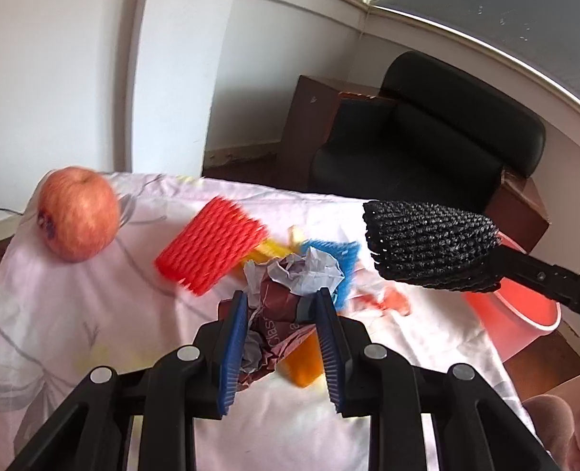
Report the depth value at the floral pink cloth at <61, 330>. Answer in m. A rough figure will do.
0.16 meters

Given 0.4 meters, is the red apple at <78, 220> nearer the camera than that? True or false?
true

what is distance of the bin at <519, 316> to the camera
Answer in m. A rough figure will do.
0.26 meters

